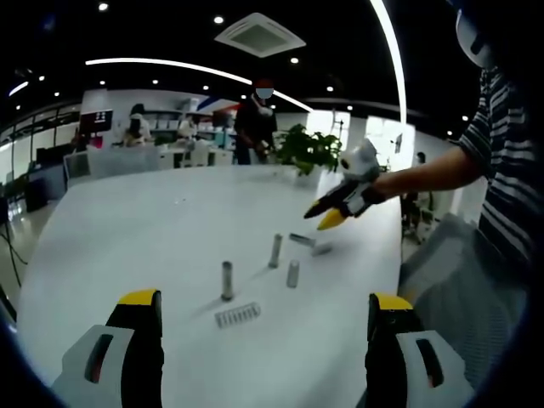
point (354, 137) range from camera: 442.2 cm
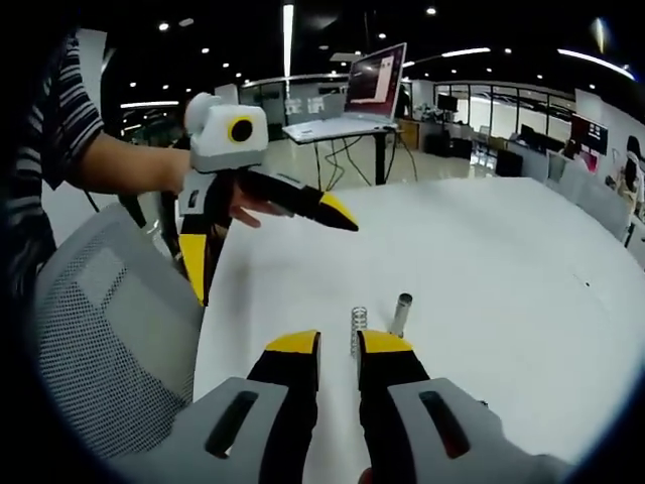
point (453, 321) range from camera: 18.8 cm
